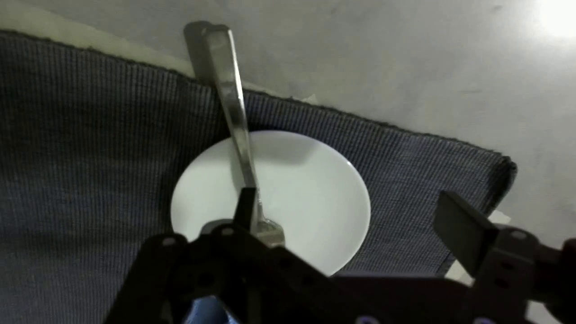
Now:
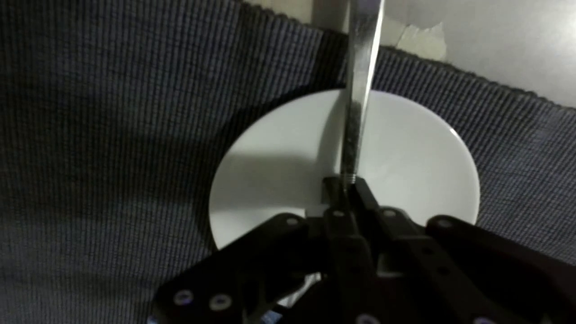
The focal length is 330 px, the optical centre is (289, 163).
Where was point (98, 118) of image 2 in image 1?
[79, 157]
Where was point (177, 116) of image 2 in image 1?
[138, 153]
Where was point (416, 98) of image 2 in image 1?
[315, 132]
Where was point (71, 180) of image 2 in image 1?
[63, 202]
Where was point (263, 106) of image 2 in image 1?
[202, 144]
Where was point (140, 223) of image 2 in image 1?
[119, 231]
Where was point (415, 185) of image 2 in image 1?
[320, 194]
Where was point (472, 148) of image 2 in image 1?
[360, 166]
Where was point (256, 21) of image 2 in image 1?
[188, 88]
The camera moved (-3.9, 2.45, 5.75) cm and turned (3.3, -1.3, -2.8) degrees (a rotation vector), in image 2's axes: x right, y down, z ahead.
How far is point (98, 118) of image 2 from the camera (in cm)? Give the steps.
In image 1: (79, 157)
Lens distortion: small
Corrected for the turn = (79, 157) rotated by (-3.3, 1.3, 2.8) degrees = (89, 166)
Parallax in y = 166 - 118 = 48 px
Pixels from centre = 166 - 163 = 3 px
Depth = (focal length * move down - pixels from centre * move ahead) / parallax = (330 * 2.45 - 3 * 5.75) / 48 = (808.5 - 17.25) / 48 = 791.25 / 48 = 16.5 cm
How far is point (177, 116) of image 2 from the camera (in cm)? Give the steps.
In image 1: (138, 153)
Lens distortion: small
Corrected for the turn = (138, 153) rotated by (-3.3, 1.3, 2.8) degrees = (147, 165)
Parallax in y = 165 - 116 = 49 px
Pixels from centre = 165 - 163 = 2 px
Depth = (focal length * move down - pixels from centre * move ahead) / parallax = (330 * 2.45 - 2 * 5.75) / 49 = (808.5 - 11.5) / 49 = 797 / 49 = 16.3 cm
